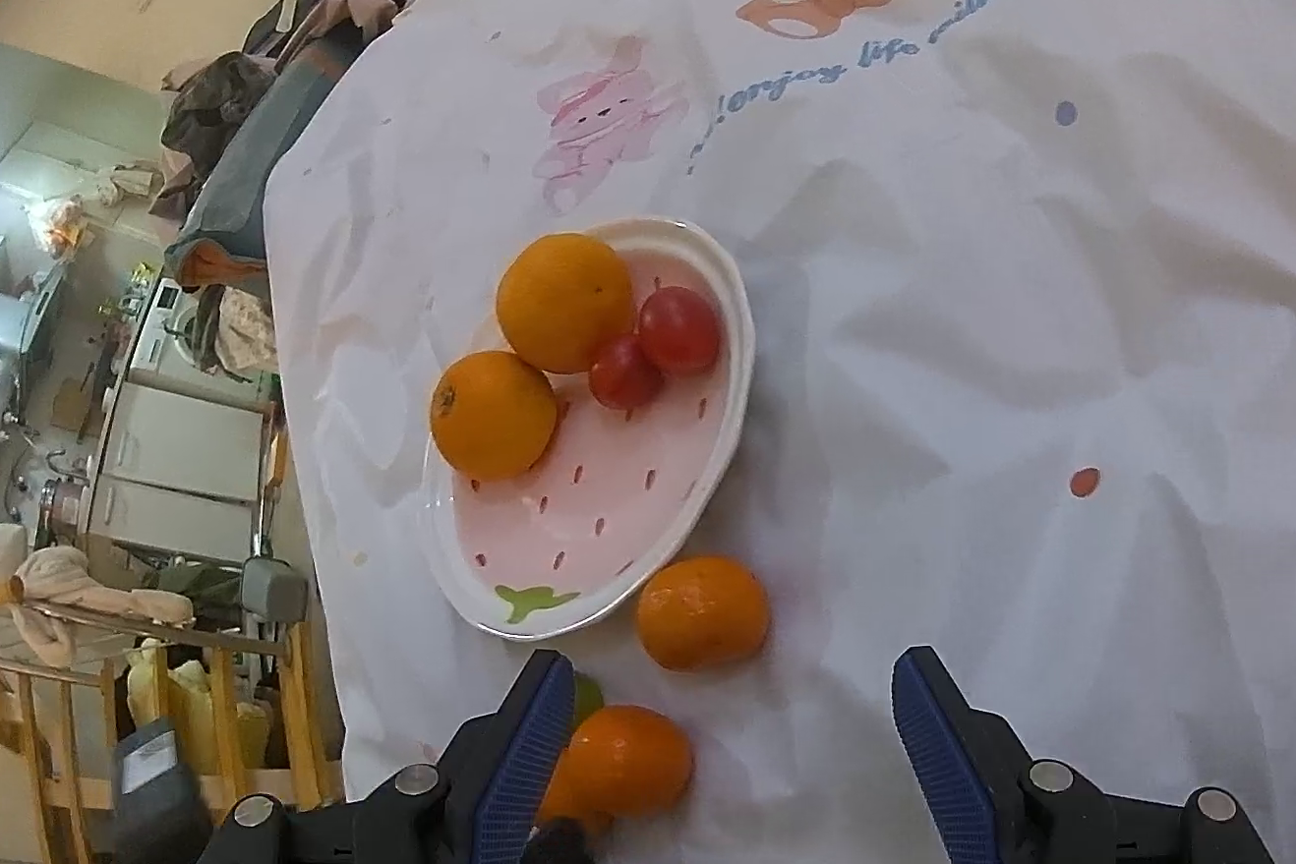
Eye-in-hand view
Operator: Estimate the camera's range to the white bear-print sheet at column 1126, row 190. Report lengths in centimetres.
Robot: 14.8 cm
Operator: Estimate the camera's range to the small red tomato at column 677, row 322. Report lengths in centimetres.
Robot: 22.3 cm
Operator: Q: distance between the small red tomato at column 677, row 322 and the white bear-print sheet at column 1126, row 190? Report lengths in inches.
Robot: 6.7 in
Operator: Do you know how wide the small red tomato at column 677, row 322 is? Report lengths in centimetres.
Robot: 3.3 cm
